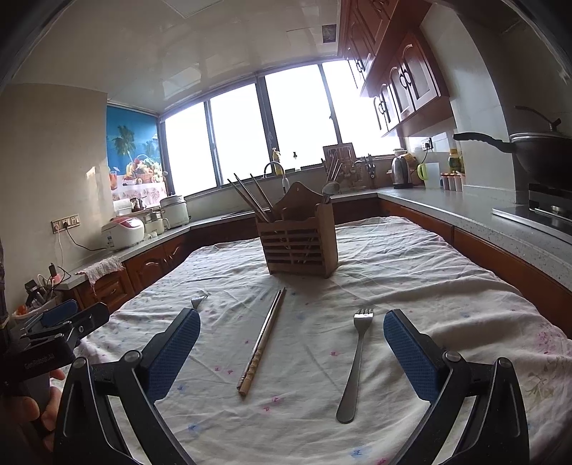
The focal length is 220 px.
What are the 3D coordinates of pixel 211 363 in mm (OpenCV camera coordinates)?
(-91, 137, 216)

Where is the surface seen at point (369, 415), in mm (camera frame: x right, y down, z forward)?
(61, 130, 122)

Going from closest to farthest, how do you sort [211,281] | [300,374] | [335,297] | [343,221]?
1. [300,374]
2. [335,297]
3. [211,281]
4. [343,221]

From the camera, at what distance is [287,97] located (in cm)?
179.7

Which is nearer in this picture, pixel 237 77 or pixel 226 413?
pixel 226 413

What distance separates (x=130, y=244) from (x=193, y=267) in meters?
0.924

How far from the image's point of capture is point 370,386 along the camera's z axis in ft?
0.491

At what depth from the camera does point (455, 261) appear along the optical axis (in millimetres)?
306

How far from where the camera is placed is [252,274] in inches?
18.65

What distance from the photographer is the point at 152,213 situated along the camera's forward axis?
1.492 m

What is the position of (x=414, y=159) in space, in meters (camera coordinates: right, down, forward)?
(0.992, -0.677, 1.459)

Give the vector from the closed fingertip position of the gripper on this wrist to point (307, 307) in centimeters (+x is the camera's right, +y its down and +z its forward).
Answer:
(2.4, 5.3, 17.6)

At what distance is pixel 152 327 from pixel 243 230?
1292 mm

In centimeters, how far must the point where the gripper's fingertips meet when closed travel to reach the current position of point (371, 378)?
11.1

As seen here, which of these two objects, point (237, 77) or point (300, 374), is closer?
point (300, 374)

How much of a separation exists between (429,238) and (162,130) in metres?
2.736

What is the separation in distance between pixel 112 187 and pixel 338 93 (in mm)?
2237

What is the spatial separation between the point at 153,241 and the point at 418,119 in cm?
183.5

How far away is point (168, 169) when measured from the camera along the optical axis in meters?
2.139

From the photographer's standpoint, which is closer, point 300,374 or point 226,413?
point 226,413

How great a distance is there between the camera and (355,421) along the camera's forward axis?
120 mm

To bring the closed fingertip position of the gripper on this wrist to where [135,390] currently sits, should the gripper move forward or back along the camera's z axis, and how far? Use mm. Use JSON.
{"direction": "back", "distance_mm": 84}

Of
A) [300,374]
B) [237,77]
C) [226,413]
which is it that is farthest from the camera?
[237,77]

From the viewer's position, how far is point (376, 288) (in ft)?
1.009

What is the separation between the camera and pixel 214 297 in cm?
39.2

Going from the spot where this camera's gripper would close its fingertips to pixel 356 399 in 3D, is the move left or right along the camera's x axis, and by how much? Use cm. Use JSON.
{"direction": "right", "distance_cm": 5.3}

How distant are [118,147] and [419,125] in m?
2.509
